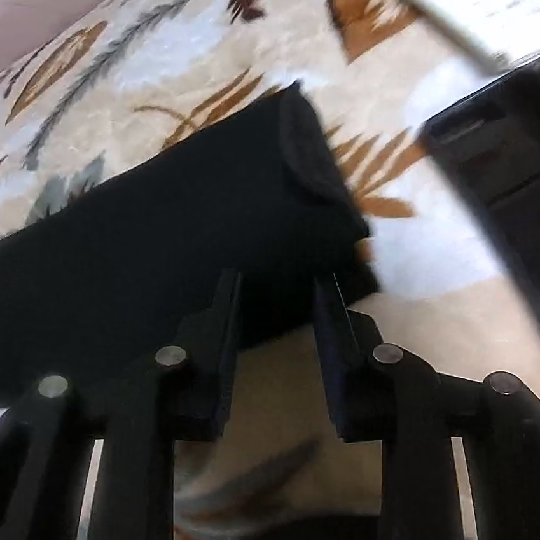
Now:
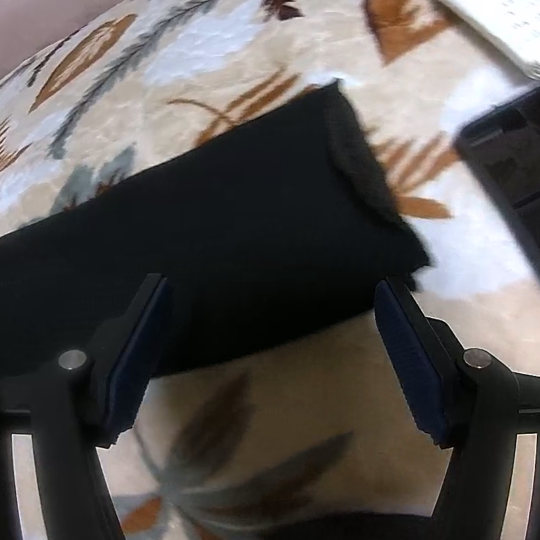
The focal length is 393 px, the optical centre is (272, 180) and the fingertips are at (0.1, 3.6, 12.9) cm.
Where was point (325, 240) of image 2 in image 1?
[283, 245]
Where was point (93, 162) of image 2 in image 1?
[64, 173]
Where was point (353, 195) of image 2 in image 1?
[302, 195]
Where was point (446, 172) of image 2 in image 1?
[410, 168]
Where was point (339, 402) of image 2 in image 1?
[307, 406]
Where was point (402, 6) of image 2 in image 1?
[368, 2]
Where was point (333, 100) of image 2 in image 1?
[289, 100]
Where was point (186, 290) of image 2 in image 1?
[151, 300]
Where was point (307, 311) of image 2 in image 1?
[268, 318]
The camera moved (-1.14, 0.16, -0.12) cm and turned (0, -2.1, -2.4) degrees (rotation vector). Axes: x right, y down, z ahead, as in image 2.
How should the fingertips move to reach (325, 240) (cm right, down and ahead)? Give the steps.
Match in image 1: (283, 245)
Lens distortion: small
Corrected for the turn = (283, 245) rotated by (0, 2.1, 2.4) degrees = (295, 246)
Shift in x = 295 - 325 = -30 px
Pixels from centre = 295 - 272 = 23 px
Depth = (focal length * move right - pixels from centre * move ahead) / shift = (393 * (-1.14) - 23 * (-0.12)) / (-30) = (-448.02 - (-2.76)) / (-30) = -445.26 / (-30) = 14.8 cm
Right of the camera = (x - centre x) * depth / focal length = (325 - 272) * 14.8 / 393 = 2.0 cm
Down from the camera = (y - centre y) * depth / focal length = (240 - 180) * 14.8 / 393 = 2.3 cm
From the fingertips = (right, down, depth) - fingertips = (2.0, 2.3, 14.8) - (0.1, 3.6, 12.9) = (1.9, -1.3, 1.9) cm
Between the fingers? no
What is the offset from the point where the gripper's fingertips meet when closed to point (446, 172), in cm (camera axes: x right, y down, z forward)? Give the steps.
Match in image 1: (410, 168)
Lens distortion: too large to triangulate
Estimated depth: about 16.8 cm
Right of the camera: about 8.0 cm
Down from the camera: about -0.4 cm
From the fingertips = (right, down, depth) - fingertips = (8.0, -0.4, 16.8) - (0.1, 3.6, 12.9) = (7.9, -4.0, 3.9) cm
Between the fingers? no
